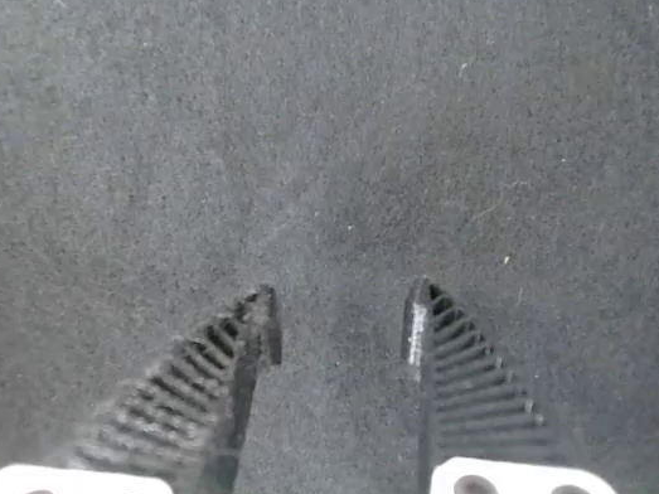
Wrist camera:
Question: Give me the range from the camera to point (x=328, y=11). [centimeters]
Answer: 13.4 cm.

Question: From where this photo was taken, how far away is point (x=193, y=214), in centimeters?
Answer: 14.4 cm.

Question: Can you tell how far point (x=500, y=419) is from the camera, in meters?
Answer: 0.090 m.

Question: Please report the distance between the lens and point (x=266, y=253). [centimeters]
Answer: 14.5 cm.

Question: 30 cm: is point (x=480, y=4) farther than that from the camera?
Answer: No.

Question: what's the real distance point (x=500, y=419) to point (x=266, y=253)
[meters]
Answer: 0.074 m.

